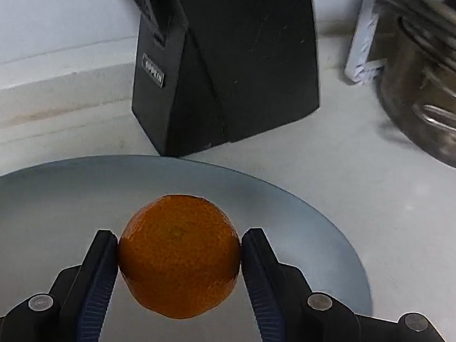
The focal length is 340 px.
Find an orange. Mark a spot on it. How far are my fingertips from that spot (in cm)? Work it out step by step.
Where the fingertips would meet: at (181, 240), depth ≈ 12.9 cm
Orange: at (178, 247), depth ≈ 11.0 cm
Forward = object depth − fingertip depth = 11.0 − 12.9 = -1.9 cm
Right of the fingertips ≈ -0.1 cm
Down from the fingertips ≈ -0.3 cm
Distance = √(forward² + right² + down²) = √((-1.9)² + (-0.1)² + (-0.3)²) = 1.9 cm
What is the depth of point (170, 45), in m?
0.235
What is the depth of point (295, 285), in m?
0.083
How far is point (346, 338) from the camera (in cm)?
6.0
